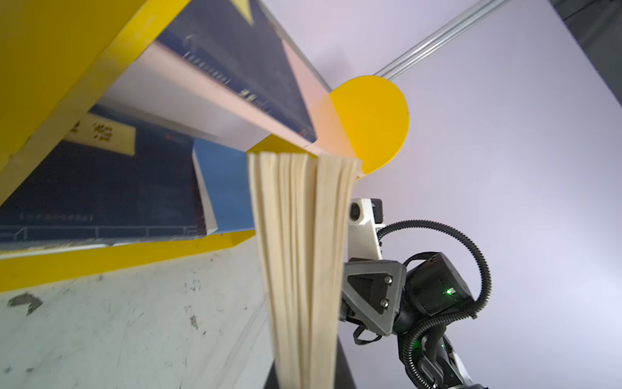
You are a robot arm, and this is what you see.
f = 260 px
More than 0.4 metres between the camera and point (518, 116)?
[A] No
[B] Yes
[B] Yes
